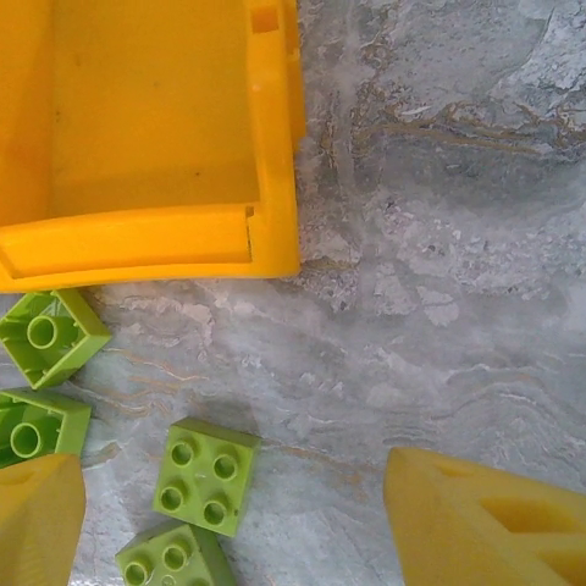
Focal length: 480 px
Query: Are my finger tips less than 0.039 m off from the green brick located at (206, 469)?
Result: No.
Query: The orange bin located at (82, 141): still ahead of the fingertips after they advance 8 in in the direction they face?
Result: No.
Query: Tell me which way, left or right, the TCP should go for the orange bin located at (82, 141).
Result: Left.
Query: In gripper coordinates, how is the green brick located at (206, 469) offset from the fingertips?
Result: Left 0.008 m, down 0.055 m, forward 0.055 m.
